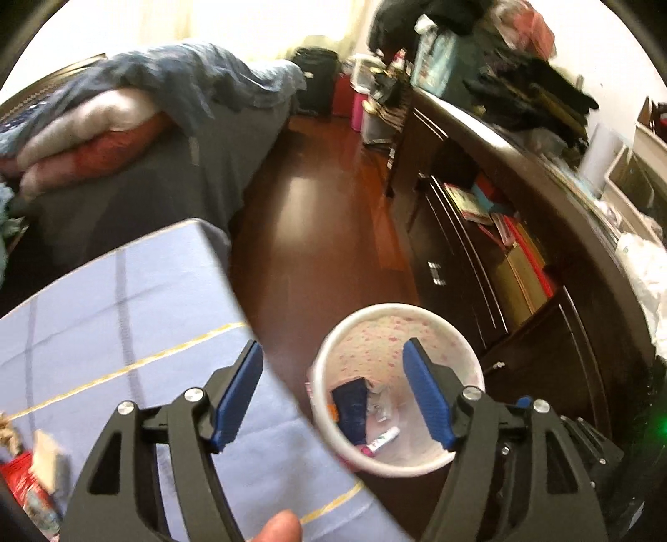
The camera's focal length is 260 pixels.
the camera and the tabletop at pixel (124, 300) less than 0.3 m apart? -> Yes
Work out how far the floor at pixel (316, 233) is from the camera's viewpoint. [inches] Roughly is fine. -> 42
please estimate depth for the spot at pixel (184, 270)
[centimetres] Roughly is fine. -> 22
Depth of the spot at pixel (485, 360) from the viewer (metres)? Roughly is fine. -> 0.47
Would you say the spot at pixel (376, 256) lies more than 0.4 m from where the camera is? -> Yes
